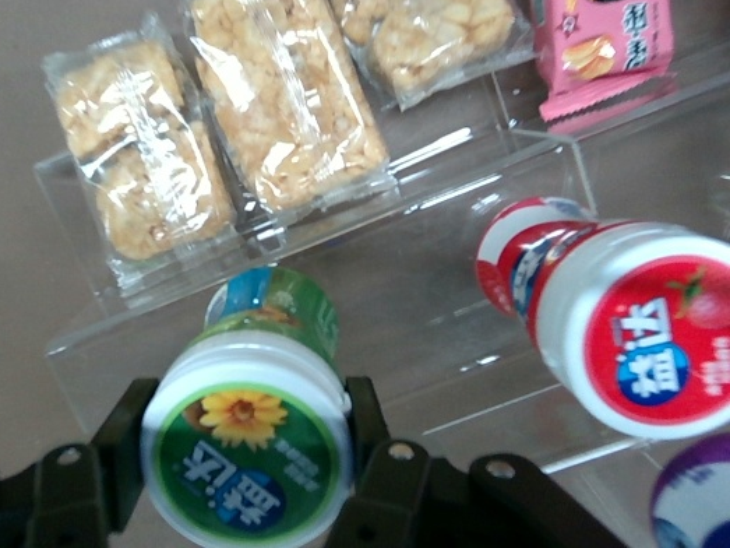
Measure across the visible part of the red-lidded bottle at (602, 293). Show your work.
Physical size ≈ 5.3 cm
Edges: (602, 222), (602, 422)
Size in pixels = 422 - 222 = 200 px
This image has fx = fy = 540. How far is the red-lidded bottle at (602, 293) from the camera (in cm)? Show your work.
Depth = focal length * physical size / size in pixels = 540 * 5.3 / 200 = 14.3 cm
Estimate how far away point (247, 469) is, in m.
0.132
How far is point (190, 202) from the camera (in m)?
0.252
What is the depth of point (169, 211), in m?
0.253
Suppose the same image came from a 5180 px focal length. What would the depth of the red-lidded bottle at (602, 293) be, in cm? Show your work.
Depth = focal length * physical size / size in pixels = 5180 * 5.3 / 200 = 137.3 cm
